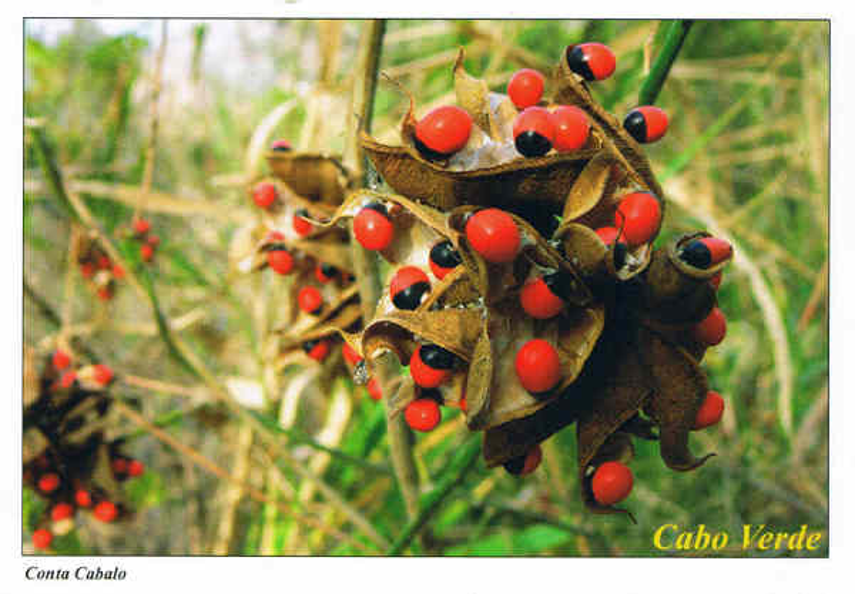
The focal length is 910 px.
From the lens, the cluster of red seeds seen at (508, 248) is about 99 millimetres away.
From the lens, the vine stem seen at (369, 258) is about 130 millimetres away.
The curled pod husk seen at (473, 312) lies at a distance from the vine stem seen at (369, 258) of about 28 millimetres.
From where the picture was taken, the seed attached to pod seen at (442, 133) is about 106 millimetres away.
